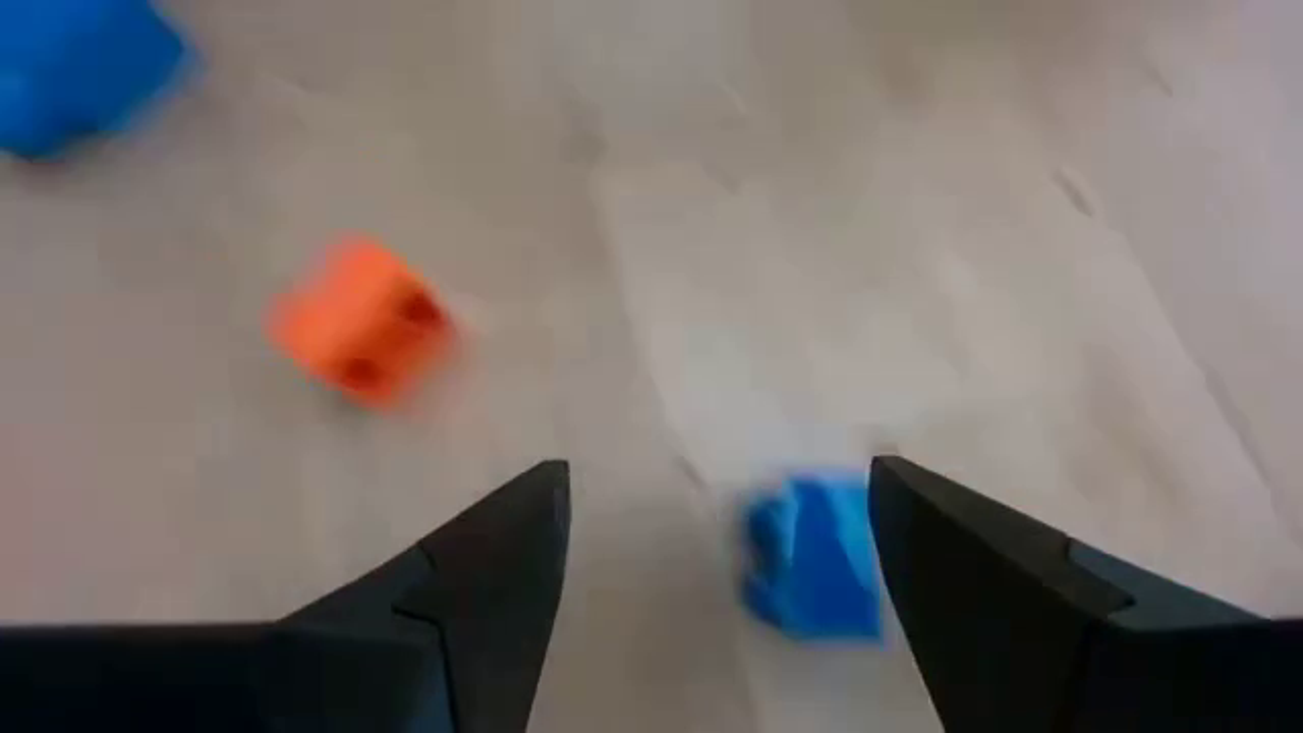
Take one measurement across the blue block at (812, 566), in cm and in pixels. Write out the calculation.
Real size ≈ 3.1 cm
Edges: (812, 473), (812, 638)
Apparent size = 638 - 473 = 165 px
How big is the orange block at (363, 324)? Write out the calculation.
Real size ≈ 3.0 cm
Edges: (315, 373), (414, 274)
Apparent size = √((414 - 315)² + (373 - 274)²) = 140 px
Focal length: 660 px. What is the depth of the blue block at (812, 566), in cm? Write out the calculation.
Depth = focal length × real size / apparent size = 660 × 3.1 / 165 = 12.4 cm
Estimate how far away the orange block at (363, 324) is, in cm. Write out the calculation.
Depth = focal length × real size / apparent size = 660 × 3.0 / 140 = 14.1 cm
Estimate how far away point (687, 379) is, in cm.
17.2
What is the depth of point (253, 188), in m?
0.188
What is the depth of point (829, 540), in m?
0.130
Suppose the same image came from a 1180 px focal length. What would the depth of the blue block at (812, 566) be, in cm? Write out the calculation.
Depth = focal length × real size / apparent size = 1180 × 3.1 / 165 = 22.2 cm
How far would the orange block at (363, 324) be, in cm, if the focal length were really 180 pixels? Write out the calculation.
Depth = focal length × real size / apparent size = 180 × 3.0 / 140 = 3.9 cm
